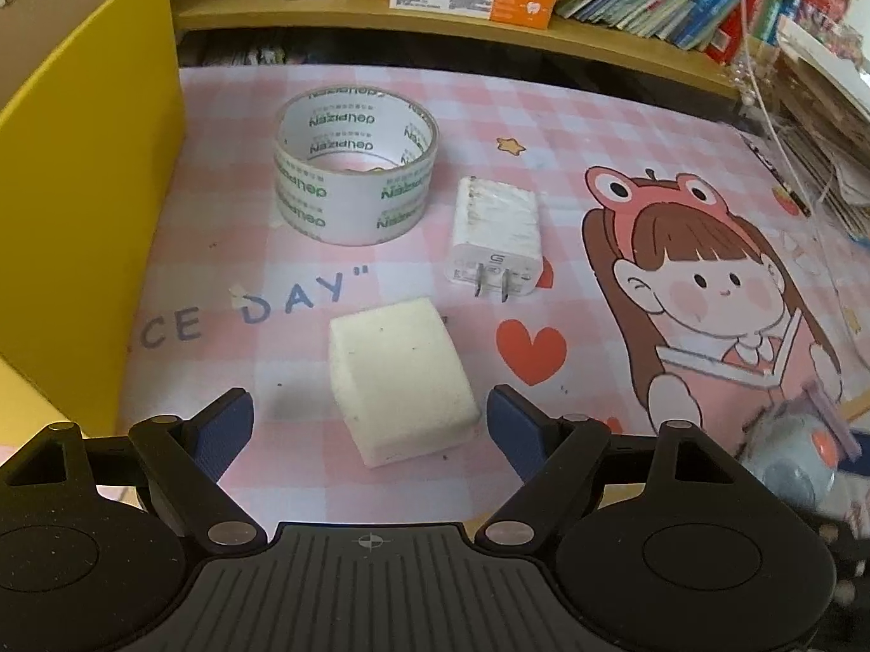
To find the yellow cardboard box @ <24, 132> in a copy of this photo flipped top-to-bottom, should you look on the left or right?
Left.
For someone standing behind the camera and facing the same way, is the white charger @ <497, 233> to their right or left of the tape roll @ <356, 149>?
Right.
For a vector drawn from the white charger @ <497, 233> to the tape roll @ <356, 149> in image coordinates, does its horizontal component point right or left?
Left.
